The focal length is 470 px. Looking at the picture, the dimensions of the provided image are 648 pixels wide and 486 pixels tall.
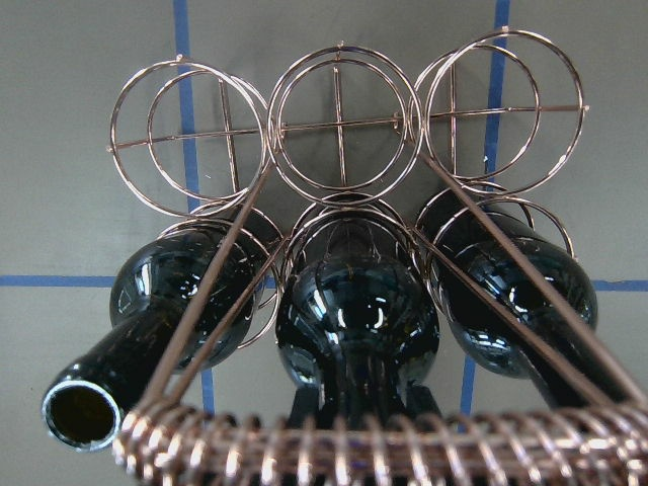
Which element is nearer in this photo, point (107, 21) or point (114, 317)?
point (114, 317)

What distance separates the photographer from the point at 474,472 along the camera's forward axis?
0.072 metres

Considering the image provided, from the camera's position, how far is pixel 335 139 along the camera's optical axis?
0.372 metres

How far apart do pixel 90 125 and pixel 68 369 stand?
0.919ft

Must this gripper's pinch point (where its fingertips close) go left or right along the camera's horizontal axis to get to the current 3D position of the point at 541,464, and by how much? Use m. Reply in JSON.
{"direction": "right", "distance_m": 0.021}

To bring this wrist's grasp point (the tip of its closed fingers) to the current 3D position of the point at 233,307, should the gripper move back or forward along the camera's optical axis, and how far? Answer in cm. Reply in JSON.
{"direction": "forward", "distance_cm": 7.5}

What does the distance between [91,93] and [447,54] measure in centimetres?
27.5

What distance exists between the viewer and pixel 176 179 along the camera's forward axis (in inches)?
15.05

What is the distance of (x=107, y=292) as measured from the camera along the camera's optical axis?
1.346 ft

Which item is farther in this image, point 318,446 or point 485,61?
point 485,61

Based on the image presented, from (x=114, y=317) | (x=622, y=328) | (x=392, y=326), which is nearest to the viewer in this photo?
(x=392, y=326)

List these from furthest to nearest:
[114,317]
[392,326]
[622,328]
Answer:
[622,328] → [114,317] → [392,326]

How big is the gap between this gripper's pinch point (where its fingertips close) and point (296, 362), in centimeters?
3.0

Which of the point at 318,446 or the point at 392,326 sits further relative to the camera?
the point at 392,326

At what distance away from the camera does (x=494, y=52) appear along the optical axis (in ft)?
1.164

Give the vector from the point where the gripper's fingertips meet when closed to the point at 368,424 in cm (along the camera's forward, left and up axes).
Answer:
(-8.6, 0.5, 3.1)

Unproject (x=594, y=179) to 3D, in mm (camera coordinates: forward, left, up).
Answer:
(378, -214, 49)

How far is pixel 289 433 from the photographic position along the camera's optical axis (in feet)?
0.247

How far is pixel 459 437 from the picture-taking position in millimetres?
74

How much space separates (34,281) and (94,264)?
0.189ft

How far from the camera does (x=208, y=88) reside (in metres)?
0.363

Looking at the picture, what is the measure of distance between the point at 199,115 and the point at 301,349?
258 millimetres

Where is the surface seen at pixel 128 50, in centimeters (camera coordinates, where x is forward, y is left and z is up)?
(35.6, 15.4, 14.5)

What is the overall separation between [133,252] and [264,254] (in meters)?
0.165

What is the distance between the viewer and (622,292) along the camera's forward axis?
404 millimetres

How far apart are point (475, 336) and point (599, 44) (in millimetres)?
259

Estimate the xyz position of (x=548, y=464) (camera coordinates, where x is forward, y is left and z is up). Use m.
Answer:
(0.070, -0.033, -0.034)
